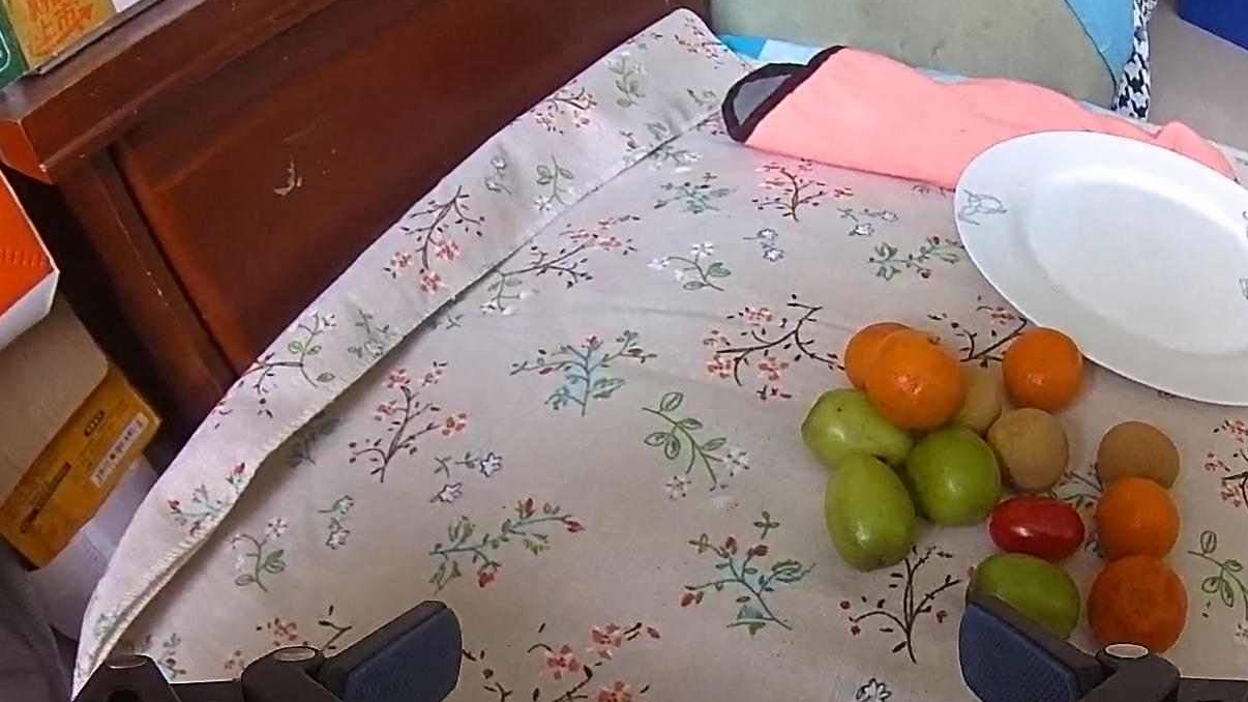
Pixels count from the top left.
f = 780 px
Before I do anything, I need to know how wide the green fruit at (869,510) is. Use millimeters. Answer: 27 millimeters.
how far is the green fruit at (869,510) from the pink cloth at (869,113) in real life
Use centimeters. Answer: 25.5 centimeters.
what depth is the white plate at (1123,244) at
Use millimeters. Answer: 332 millimeters.
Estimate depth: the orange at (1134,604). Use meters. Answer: 0.196 meters.
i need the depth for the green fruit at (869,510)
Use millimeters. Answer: 228 millimeters.
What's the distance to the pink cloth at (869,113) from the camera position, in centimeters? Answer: 39.0 centimeters.
